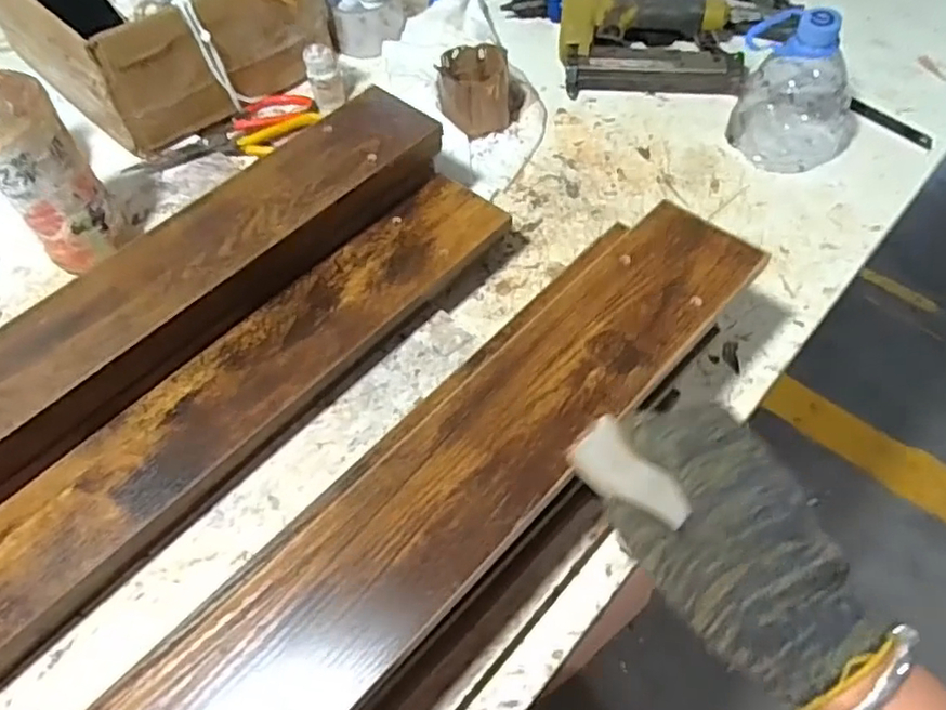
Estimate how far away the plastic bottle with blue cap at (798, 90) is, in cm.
62.9
